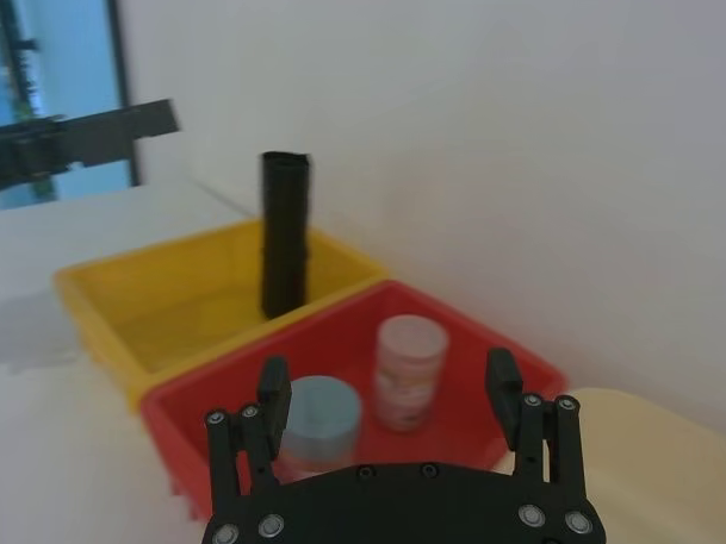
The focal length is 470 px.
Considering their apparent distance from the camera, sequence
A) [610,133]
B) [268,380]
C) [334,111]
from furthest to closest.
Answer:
[334,111]
[610,133]
[268,380]

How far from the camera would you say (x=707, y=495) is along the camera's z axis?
292mm

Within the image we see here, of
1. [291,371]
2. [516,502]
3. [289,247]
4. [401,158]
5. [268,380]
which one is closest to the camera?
[516,502]

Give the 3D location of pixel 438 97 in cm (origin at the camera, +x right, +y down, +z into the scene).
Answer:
(6.6, -15.4, 40.9)

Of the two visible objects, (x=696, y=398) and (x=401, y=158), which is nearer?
(x=696, y=398)

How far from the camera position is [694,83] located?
0.279m

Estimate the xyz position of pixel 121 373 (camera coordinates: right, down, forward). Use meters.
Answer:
(-0.156, 0.065, 0.303)

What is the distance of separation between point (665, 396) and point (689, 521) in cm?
8.4

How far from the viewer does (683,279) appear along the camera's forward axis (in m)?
0.318

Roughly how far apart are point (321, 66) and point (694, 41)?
1.110 ft

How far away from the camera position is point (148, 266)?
43.5 centimetres

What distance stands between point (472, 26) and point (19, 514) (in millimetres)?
458

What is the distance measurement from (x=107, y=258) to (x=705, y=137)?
0.459 metres

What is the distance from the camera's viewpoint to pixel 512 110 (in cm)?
36.6

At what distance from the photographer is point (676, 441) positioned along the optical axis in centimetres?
29.8

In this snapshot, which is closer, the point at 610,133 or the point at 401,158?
the point at 610,133

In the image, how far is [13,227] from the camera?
1.850ft

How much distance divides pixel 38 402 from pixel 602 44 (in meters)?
0.479

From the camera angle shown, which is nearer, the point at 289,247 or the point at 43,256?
the point at 289,247

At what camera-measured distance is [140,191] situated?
70.0 cm

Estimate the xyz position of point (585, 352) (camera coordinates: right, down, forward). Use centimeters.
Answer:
(18.5, 6.7, 38.4)

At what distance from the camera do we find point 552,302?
15.45 inches

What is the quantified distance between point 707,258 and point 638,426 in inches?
4.79
